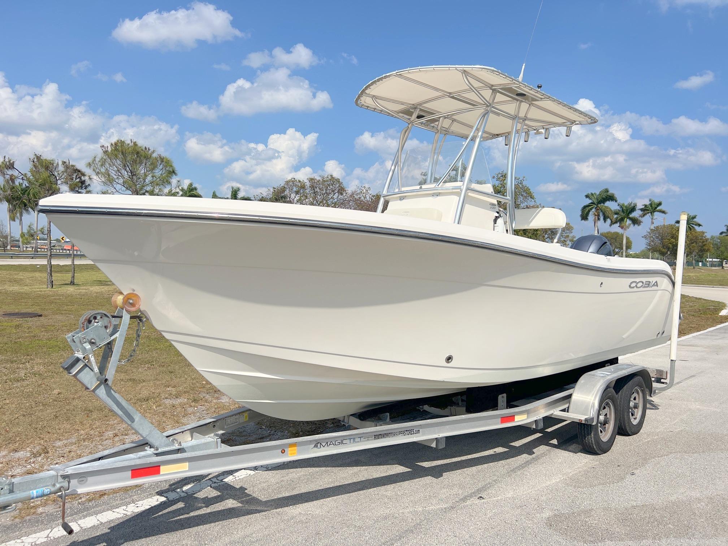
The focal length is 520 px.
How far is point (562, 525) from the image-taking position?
3021 millimetres

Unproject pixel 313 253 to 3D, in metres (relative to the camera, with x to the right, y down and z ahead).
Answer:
(-0.28, -0.11, 2.93)

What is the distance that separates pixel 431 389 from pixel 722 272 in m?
63.0

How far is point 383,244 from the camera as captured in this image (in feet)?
9.82

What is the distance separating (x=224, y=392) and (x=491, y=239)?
6.47 ft

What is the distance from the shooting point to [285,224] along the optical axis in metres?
2.77

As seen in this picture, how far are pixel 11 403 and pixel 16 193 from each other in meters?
20.2

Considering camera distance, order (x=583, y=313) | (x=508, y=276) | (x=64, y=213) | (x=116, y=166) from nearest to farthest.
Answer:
(x=64, y=213) < (x=508, y=276) < (x=583, y=313) < (x=116, y=166)

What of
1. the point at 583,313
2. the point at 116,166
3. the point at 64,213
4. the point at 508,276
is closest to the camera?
the point at 64,213

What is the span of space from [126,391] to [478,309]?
13.5 feet

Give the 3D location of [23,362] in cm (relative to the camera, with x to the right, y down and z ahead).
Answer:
(-452, 119, 696)

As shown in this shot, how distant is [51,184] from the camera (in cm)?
2242

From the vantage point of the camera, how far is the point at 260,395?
3.39 meters

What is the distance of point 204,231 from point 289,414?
149 centimetres

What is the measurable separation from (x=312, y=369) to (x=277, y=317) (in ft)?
1.39

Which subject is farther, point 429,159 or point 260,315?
point 429,159

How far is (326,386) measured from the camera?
133 inches

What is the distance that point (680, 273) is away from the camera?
5016 mm

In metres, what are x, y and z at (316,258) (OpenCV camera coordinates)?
(-0.27, -0.08, 2.96)

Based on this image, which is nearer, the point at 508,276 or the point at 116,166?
the point at 508,276

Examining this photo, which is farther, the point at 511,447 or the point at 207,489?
the point at 511,447

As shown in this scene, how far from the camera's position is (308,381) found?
333 cm

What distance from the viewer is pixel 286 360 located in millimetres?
3217
